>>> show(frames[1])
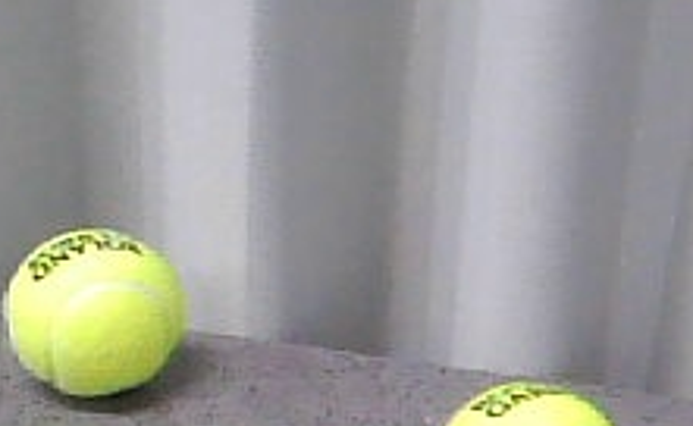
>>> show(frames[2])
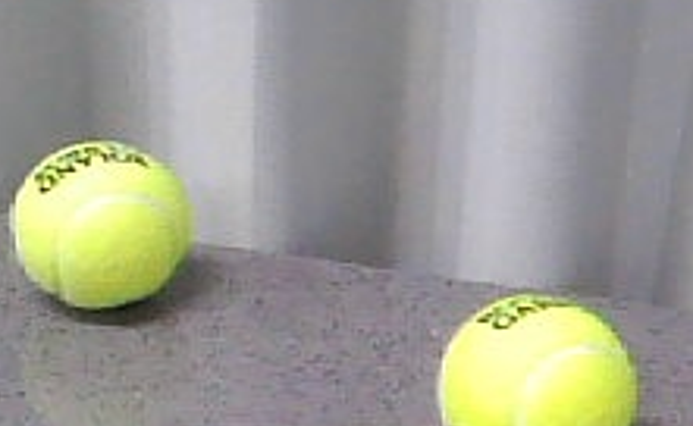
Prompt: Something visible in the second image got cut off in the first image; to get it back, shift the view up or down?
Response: down

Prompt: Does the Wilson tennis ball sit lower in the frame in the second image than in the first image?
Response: no

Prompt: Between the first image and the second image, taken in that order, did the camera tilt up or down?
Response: down

